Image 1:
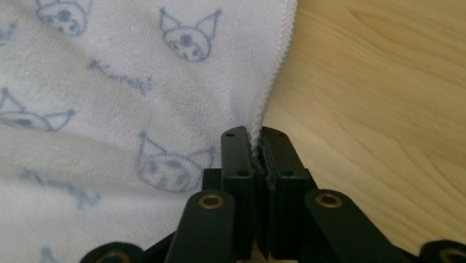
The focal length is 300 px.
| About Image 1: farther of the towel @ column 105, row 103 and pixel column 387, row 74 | pixel column 387, row 74 |
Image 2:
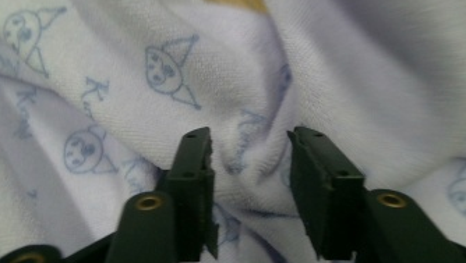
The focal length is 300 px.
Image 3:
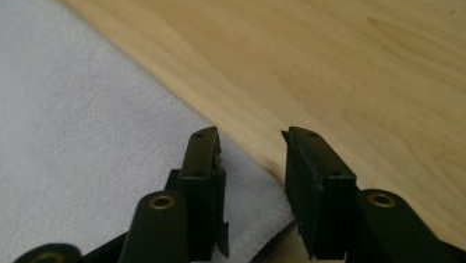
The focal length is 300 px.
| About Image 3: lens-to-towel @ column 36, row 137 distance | 4 inches |
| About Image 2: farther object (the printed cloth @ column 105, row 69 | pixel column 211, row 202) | the printed cloth @ column 105, row 69 |
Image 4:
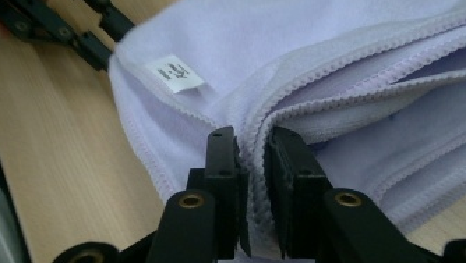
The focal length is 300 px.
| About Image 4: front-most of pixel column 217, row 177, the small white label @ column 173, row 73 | pixel column 217, row 177 |
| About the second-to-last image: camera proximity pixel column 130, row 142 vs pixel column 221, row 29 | pixel column 130, row 142 |
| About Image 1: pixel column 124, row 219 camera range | 3 inches |
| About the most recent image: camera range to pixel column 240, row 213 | 3 inches |
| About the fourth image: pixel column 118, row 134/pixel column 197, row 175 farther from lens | pixel column 118, row 134 |
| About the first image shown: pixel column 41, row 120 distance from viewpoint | 4 inches |
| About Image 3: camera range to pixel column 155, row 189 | 4 inches |
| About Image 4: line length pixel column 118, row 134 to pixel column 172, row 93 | 4 inches |
